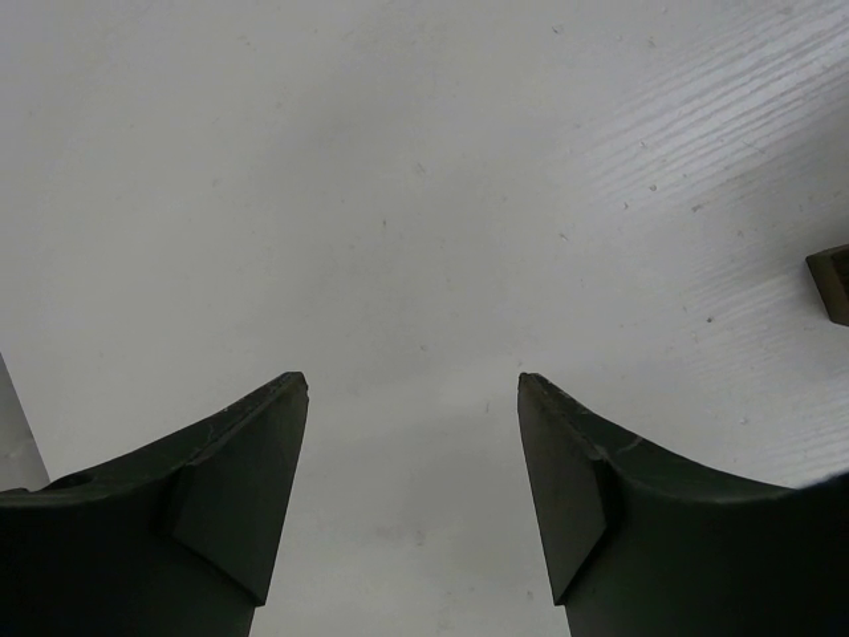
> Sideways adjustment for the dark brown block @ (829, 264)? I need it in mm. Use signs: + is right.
+153
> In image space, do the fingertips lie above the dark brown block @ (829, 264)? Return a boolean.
False
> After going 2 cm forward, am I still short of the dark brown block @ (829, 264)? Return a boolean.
True
